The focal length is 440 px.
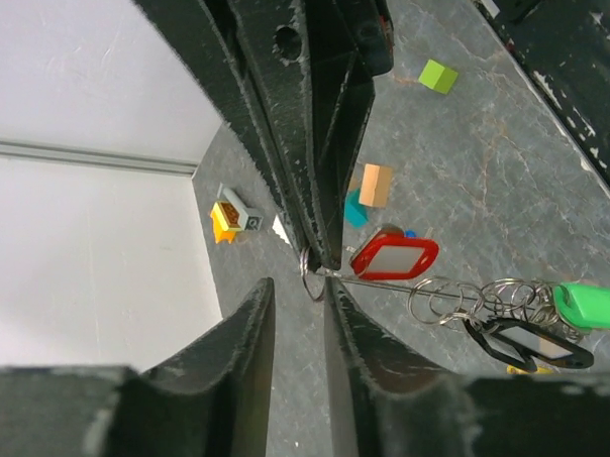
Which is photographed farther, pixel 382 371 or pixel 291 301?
pixel 291 301

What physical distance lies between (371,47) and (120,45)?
0.73 meters

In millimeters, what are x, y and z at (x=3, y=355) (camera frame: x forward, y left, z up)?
(694, 485, -205)

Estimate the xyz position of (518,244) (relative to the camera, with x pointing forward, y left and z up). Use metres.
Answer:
(0.407, -0.199, -0.015)

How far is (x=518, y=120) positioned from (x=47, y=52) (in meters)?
0.73

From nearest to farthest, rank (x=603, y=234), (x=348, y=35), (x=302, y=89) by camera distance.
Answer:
(x=302, y=89) < (x=348, y=35) < (x=603, y=234)

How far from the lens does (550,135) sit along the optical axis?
386mm

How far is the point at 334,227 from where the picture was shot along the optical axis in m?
0.16

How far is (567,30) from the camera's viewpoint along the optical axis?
14.79 inches

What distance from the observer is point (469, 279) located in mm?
447

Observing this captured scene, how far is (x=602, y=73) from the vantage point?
0.35m

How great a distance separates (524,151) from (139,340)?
2.356 feet

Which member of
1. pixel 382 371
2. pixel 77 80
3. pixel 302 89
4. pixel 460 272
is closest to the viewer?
pixel 382 371

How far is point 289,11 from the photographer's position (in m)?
0.12

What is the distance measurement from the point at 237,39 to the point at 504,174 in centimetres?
36.1

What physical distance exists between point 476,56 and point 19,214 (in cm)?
81.8

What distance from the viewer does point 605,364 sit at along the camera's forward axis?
13.63 inches

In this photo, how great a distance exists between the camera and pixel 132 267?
88.3 cm

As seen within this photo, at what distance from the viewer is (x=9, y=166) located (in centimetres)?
84.8

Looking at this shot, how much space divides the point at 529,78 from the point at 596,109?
0.07 m

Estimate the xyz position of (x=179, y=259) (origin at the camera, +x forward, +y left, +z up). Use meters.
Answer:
(0.947, 0.273, -0.068)

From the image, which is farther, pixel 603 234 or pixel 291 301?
pixel 291 301

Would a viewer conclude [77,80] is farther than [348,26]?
Yes
